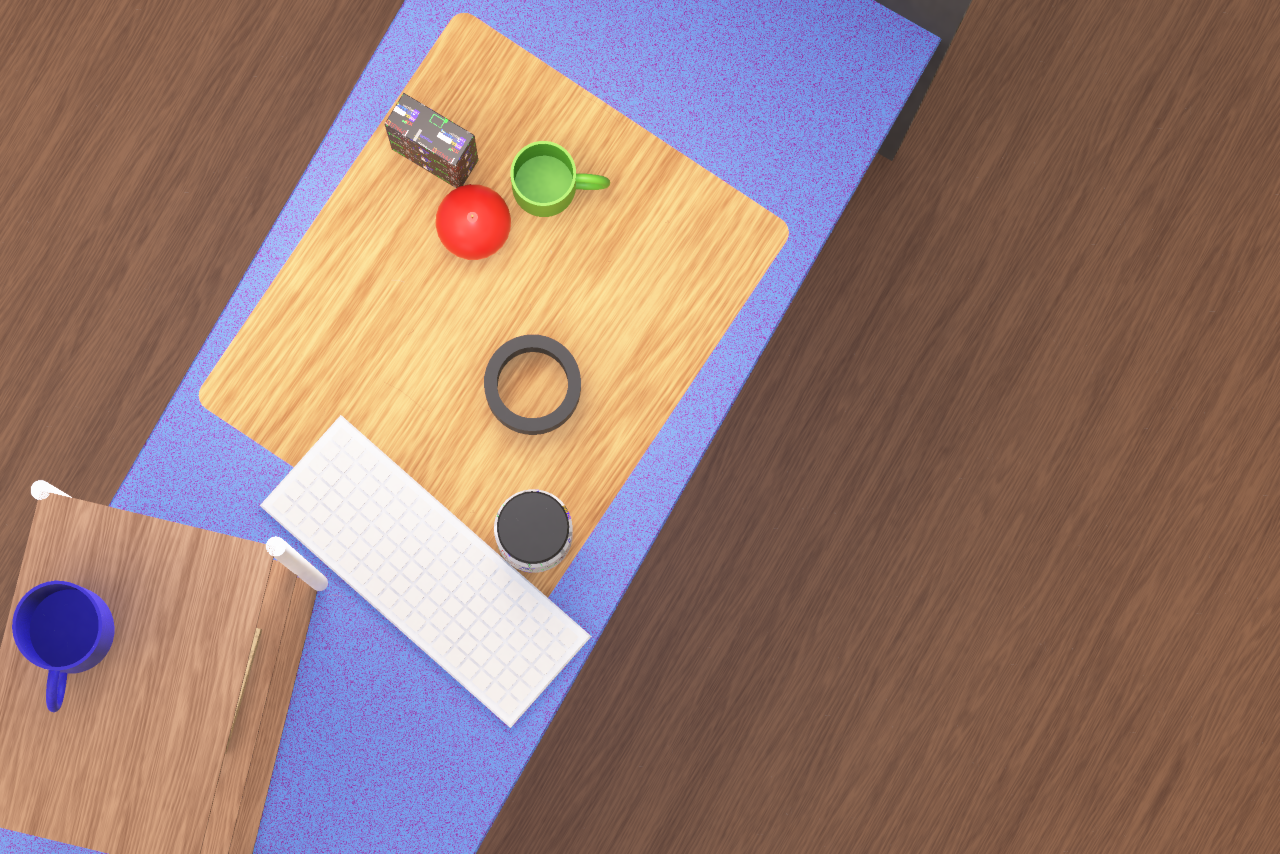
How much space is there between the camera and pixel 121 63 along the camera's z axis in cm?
525.9

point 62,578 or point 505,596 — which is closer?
point 62,578

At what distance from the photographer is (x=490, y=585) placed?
4.36 m

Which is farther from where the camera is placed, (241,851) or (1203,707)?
(1203,707)

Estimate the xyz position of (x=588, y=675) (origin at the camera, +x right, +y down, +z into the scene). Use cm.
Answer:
(-6.5, 31.6, 519.7)

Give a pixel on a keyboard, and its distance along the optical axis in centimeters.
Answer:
[425,571], 436.7 centimeters

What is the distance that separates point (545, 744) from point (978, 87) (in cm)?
101.1

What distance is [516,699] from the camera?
4.36 meters

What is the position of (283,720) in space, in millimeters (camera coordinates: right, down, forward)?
(-380, 313, 4357)

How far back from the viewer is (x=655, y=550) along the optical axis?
205.22 inches

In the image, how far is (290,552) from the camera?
12.512 feet

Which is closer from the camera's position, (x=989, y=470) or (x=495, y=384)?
(x=495, y=384)

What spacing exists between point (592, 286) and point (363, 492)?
13.07 inches

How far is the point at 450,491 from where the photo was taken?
438.9 cm

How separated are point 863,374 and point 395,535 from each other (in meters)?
1.04

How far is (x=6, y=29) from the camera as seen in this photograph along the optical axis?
17.260 ft

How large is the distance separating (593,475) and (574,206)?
0.958 ft

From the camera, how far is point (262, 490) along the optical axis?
4.39m

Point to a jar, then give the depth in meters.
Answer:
(533,530), 4.264 meters
